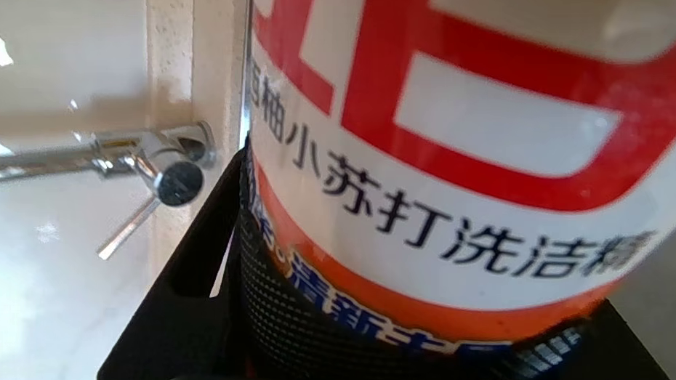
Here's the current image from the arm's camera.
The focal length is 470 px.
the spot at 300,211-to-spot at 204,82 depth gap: 41.4 centimeters
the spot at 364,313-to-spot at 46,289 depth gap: 44.8 centimeters
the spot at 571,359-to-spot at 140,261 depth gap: 48.8 centimeters
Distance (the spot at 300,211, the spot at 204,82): 44.9 centimeters
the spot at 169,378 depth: 7.0 centimeters
